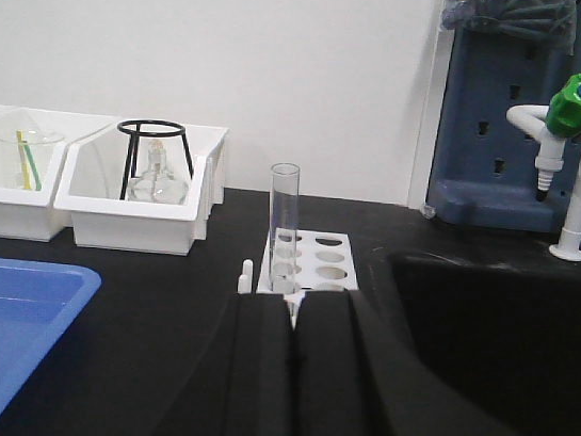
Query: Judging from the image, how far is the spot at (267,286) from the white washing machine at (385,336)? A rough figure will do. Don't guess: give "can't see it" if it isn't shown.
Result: can't see it
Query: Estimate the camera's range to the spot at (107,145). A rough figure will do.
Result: approximately 68 cm
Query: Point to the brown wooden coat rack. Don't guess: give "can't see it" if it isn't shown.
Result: can't see it
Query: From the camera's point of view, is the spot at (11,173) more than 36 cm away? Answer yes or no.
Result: yes
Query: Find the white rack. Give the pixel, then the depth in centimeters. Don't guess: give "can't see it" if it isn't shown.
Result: (316,258), 41 cm
